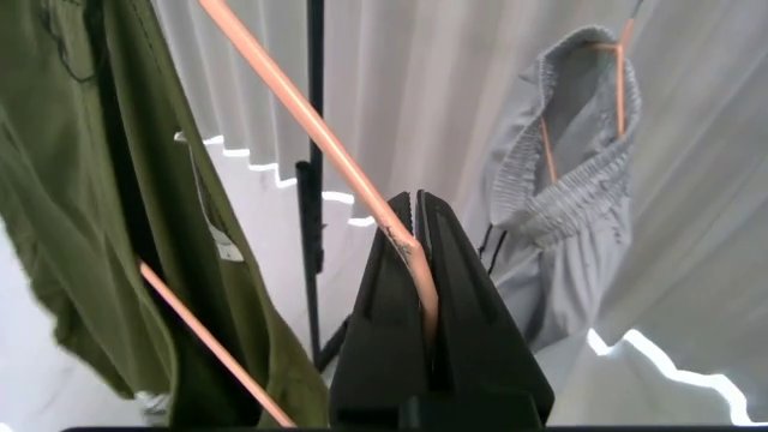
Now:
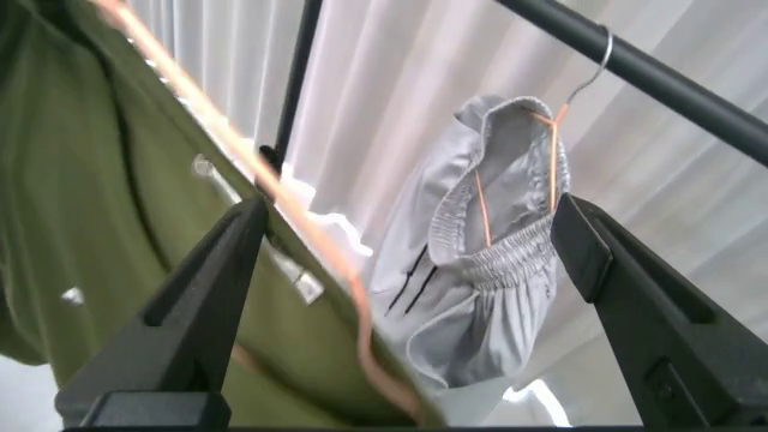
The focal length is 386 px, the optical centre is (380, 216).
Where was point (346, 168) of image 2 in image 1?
[378, 165]
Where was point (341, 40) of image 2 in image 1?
[342, 38]
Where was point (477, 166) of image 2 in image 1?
[540, 119]
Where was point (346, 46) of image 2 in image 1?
[349, 43]
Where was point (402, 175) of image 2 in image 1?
[437, 157]
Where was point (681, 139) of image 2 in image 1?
[744, 35]
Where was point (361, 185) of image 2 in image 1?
[398, 178]
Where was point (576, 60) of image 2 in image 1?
out of view
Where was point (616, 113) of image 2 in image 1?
[658, 28]
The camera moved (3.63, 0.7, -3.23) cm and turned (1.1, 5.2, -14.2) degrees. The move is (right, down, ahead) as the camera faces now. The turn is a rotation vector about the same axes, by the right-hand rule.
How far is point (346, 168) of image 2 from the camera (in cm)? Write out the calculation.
Match in image 1: (378, 165)
Lens distortion: small
With the camera's turn undone = (378, 165) rotated by (-1.1, -5.2, 14.2) degrees = (355, 169)
Disparity in x = 355 − 346 = 9 px, too small to triangulate
Depth ≈ 142.2 cm
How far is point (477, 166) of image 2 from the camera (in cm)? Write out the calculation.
Match in image 1: (540, 119)
Lens distortion: small
With the camera's turn undone = (540, 119) rotated by (-1.1, -5.2, 14.2) degrees = (517, 166)
Disparity in x = 517 − 477 = 40 px
Pixels from centre = 517 − 380 = 137 px
Depth = (focal length × move right − pixels from centre × move ahead) ÷ disparity = (386 × 3.63 − 137 × (-3.23)) ÷ 40 = (1401.18 − (-442.51)) ÷ 40 = 1843.69 ÷ 40 = 46.1 cm
